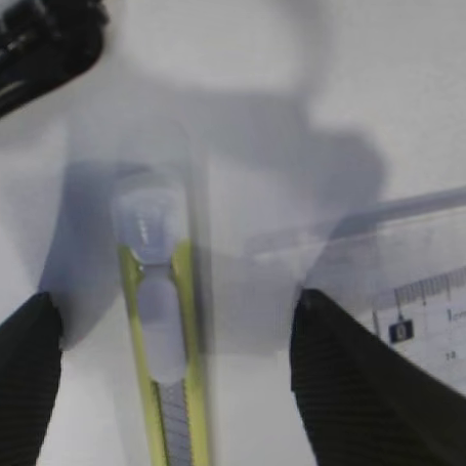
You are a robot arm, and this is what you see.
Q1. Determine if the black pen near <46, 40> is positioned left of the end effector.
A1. Yes.

